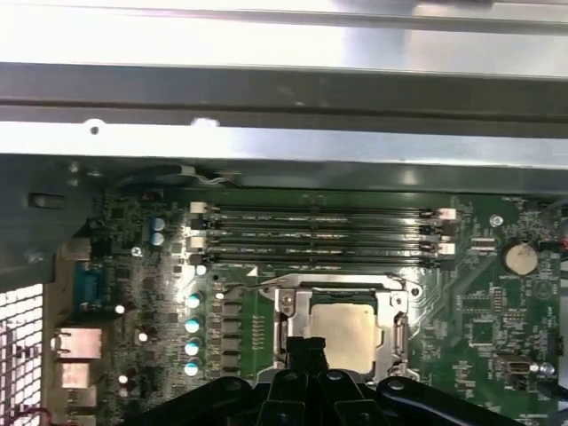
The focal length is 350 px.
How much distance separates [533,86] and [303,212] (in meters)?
0.15

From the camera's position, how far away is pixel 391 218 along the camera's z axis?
221 millimetres

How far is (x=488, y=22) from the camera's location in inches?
9.87

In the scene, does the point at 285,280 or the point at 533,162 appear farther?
the point at 285,280

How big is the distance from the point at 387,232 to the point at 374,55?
0.419 ft

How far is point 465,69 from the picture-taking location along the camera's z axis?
0.817ft

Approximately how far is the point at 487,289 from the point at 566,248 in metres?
0.05

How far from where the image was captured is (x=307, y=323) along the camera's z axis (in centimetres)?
21.4

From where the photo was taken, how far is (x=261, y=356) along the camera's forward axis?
22.0cm

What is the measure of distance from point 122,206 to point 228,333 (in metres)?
0.10

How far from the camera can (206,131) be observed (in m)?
0.07

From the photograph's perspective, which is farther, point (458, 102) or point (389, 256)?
point (389, 256)

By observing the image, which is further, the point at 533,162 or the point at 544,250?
the point at 544,250

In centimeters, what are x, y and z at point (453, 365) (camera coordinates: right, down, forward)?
(11.0, 9.5, 22.3)

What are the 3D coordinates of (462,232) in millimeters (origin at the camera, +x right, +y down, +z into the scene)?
(116, 10, 224)

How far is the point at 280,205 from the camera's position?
22.1cm

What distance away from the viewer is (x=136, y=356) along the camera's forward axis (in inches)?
8.62
